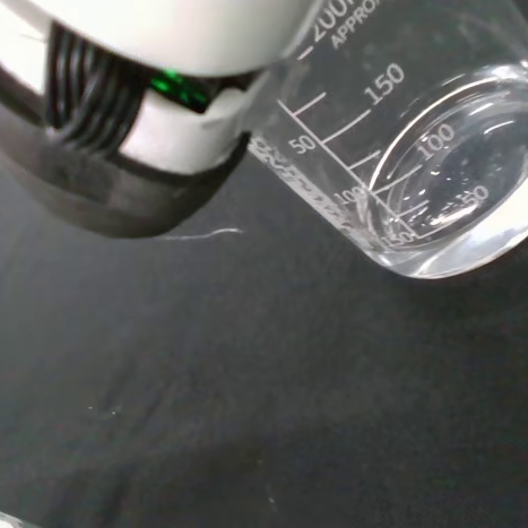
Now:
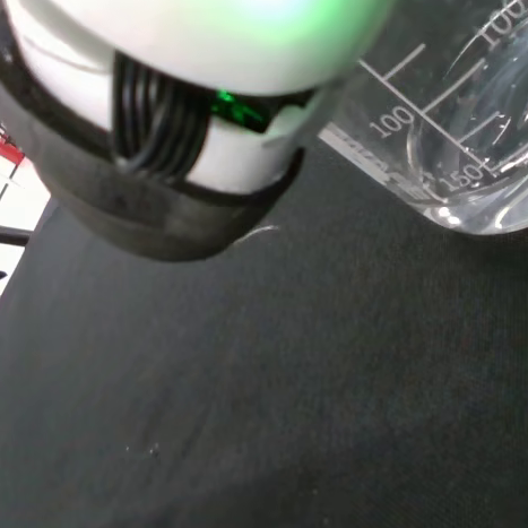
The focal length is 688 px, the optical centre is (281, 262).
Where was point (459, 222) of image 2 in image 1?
[392, 264]
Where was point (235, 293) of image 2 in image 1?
[199, 285]
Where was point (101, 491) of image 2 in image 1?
[64, 443]
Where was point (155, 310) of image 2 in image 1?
[120, 286]
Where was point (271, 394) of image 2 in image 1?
[227, 378]
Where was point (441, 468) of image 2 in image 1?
[358, 453]
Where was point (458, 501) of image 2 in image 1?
[368, 478]
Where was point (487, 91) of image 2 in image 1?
[423, 182]
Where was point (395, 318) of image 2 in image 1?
[335, 331]
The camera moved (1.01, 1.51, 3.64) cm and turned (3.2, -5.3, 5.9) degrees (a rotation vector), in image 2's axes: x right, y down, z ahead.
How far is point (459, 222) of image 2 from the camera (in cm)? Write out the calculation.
In image 1: (392, 264)
Lens distortion: small
With the camera's turn undone = (392, 264) rotated by (-3.2, 5.3, -5.9) degrees = (460, 288)
Shift in y = 288 - 222 = 66 px
Pixels from centre = 288 - 262 = 26 px
Depth = (focal length * move down - pixels from centre * move ahead) / shift = (688 * 1.51 - 26 * 3.64) / 66 = (1038.88 - 94.64) / 66 = 944.24 / 66 = 14.3 cm
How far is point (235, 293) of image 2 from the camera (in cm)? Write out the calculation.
In image 1: (199, 285)
Lens distortion: small
With the camera's turn undone = (199, 285) rotated by (-3.2, 5.3, -5.9) degrees = (268, 328)
Shift in y = 328 - 293 = 35 px
Pixels from centre = 328 - 262 = 66 px
Depth = (focal length * move down - pixels from centre * move ahead) / shift = (688 * 1.51 - 66 * 3.64) / 35 = (1038.88 - 240.24) / 35 = 798.64 / 35 = 22.8 cm
